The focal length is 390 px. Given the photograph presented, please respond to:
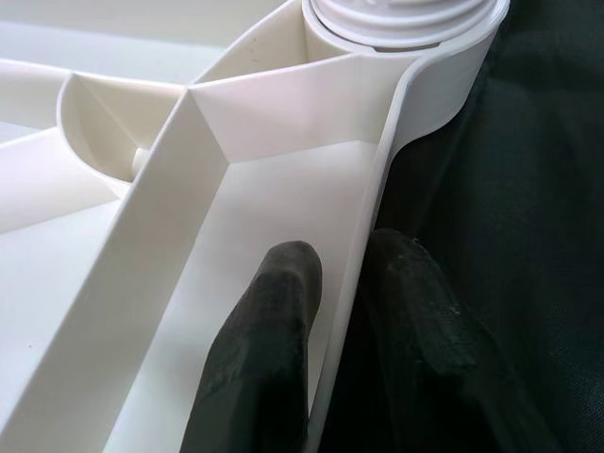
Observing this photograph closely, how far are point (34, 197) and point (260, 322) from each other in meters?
0.131

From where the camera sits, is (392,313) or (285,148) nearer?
(392,313)

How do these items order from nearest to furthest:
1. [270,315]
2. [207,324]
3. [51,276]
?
[270,315]
[207,324]
[51,276]

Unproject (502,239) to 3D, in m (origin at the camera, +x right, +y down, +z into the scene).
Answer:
(0.057, 0.004, 0.118)

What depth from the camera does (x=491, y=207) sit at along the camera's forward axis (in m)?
0.124

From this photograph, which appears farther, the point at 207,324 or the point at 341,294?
the point at 207,324

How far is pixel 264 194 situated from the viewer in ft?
0.465

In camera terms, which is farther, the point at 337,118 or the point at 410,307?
the point at 337,118

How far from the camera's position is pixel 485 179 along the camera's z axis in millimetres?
130

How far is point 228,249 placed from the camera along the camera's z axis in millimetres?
133

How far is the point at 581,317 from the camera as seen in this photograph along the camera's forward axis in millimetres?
104

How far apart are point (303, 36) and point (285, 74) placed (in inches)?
1.10

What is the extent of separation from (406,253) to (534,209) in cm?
6.7

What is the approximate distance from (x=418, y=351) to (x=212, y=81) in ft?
0.349

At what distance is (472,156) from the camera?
13.5 centimetres

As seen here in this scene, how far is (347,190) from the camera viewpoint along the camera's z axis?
135 mm

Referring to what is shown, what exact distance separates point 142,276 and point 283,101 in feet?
0.233

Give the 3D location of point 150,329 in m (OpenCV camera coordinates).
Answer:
(-0.050, 0.031, 0.117)

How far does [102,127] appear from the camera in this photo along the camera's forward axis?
14.1cm

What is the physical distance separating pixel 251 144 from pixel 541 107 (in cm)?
10.6

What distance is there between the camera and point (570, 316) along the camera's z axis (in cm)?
10.4

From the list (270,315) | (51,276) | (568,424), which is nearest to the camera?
(270,315)

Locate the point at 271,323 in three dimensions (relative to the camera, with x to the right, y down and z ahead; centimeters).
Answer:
(-0.7, 1.5, 6.2)
